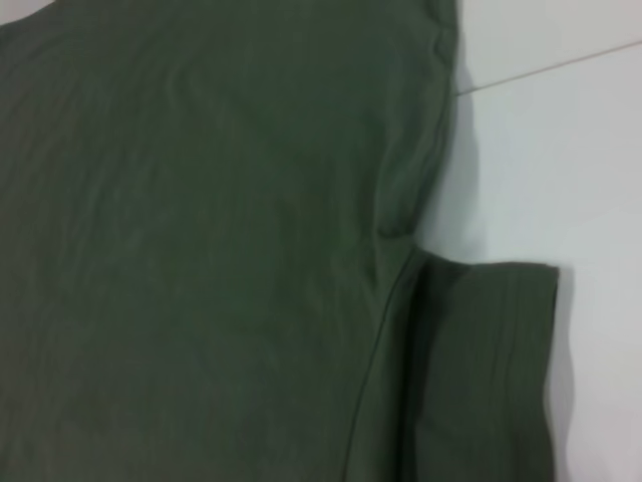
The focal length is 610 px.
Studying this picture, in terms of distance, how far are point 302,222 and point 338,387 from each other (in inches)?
3.87

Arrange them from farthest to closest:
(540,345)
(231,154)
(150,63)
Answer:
(150,63) > (231,154) > (540,345)

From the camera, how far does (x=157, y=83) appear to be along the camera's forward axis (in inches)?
18.92

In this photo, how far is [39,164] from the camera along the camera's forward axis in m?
0.51

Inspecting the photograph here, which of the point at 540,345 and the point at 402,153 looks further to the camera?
the point at 402,153

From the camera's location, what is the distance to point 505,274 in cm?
25.4

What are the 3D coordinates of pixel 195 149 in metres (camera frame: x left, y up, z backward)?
(0.089, 0.064, -0.413)

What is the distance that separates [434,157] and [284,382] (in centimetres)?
12.8

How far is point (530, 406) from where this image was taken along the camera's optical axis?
22.5 cm

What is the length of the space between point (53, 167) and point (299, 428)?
341mm

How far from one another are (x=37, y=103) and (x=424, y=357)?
47.8 centimetres

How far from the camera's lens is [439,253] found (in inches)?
10.98

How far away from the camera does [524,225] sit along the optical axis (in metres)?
0.27

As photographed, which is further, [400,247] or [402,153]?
[402,153]

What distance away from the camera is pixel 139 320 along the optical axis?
1.158ft

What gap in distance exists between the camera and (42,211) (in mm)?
468

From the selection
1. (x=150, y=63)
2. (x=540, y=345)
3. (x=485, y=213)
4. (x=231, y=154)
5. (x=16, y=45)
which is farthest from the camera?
(x=16, y=45)

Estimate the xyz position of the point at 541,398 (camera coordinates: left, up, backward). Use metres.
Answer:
(-0.079, -0.057, -0.225)

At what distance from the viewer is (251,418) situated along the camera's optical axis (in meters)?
0.28

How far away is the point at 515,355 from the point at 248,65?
0.29 meters

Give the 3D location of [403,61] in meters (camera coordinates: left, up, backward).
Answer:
(-0.045, 0.105, -0.353)

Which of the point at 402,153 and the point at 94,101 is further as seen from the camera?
the point at 94,101

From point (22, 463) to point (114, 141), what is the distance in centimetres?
23.8
